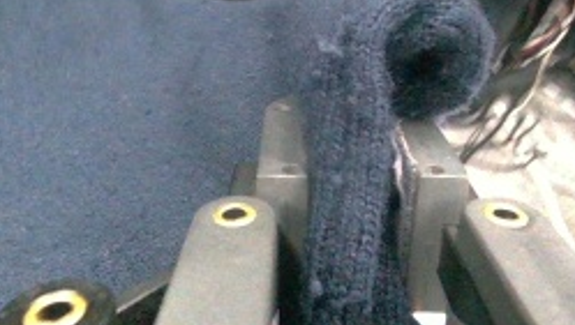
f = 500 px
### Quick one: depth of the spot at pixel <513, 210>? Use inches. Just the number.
2.9

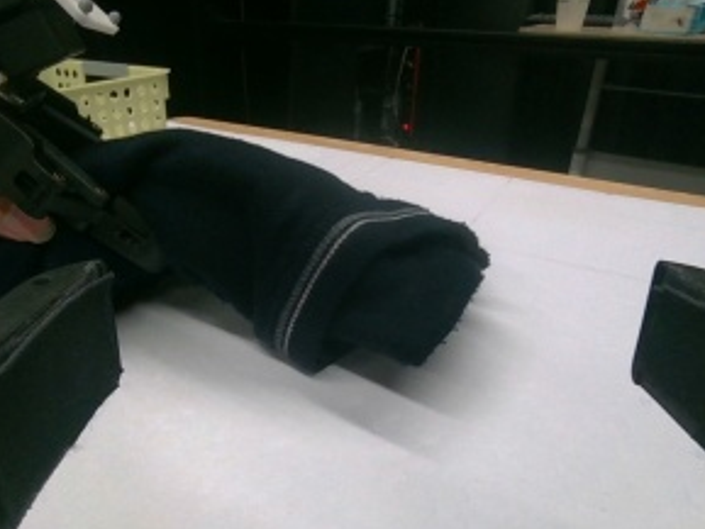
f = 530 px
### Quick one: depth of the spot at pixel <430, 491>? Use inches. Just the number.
7.3

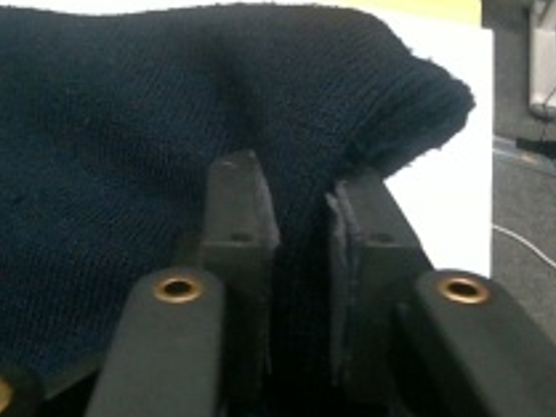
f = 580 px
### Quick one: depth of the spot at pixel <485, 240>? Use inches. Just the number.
9.5

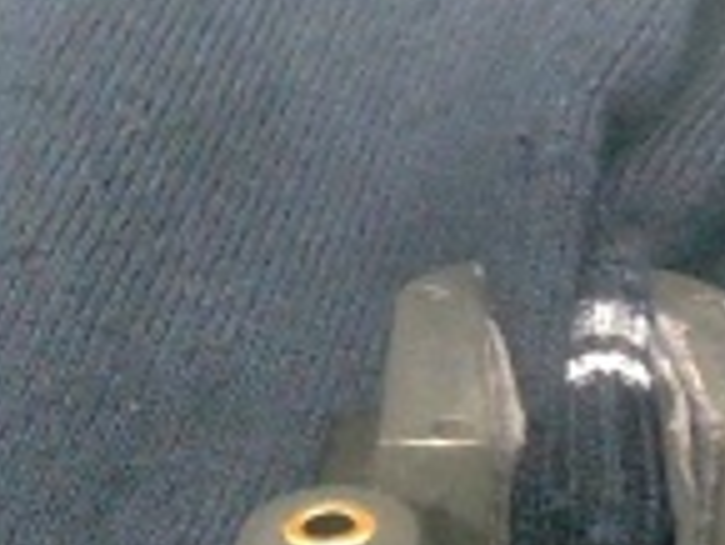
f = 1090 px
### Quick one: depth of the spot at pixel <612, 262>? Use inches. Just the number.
4.3

